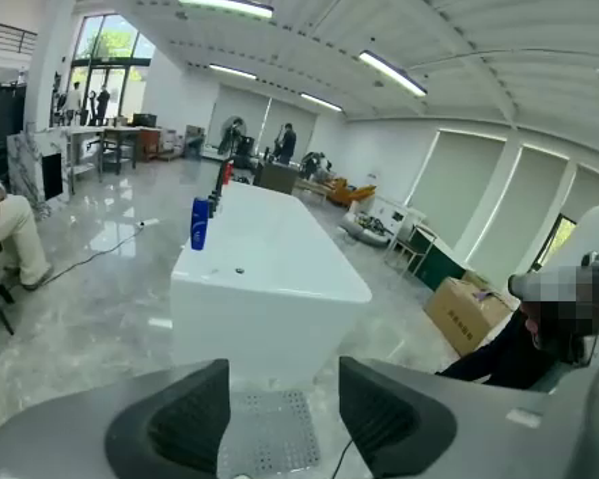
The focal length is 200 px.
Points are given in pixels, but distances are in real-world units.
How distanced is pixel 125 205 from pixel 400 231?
419.0 centimetres

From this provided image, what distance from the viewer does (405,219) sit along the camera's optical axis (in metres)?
3.510

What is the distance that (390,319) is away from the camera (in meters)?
1.656

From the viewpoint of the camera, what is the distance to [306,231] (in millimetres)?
1189

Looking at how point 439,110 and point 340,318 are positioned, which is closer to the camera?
point 340,318

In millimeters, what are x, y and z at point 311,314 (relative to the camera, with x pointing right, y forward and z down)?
(45, 696, 265)

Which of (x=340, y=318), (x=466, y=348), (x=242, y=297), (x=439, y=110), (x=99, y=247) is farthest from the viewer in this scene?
(x=439, y=110)

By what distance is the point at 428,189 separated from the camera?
373.9 centimetres

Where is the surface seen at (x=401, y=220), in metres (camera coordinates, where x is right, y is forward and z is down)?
(1.862, 3.578, -0.370)

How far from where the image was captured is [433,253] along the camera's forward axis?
2703mm

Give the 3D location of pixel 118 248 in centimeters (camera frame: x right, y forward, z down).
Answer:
(-137.1, 124.5, 4.3)

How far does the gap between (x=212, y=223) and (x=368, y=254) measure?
2628 mm

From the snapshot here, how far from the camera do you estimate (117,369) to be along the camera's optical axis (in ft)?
1.923

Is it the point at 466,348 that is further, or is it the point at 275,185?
the point at 275,185

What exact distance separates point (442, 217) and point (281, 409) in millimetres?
3982

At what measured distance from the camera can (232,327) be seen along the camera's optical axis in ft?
2.105

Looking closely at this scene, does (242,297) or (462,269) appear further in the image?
(462,269)

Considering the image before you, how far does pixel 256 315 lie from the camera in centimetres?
63.7

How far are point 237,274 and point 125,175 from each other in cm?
365.2

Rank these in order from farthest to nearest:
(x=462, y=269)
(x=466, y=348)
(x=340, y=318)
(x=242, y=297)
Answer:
(x=462, y=269) → (x=466, y=348) → (x=340, y=318) → (x=242, y=297)

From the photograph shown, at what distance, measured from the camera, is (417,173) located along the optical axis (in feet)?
13.099

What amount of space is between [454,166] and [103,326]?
195.53 inches

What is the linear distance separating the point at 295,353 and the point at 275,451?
1.366 ft
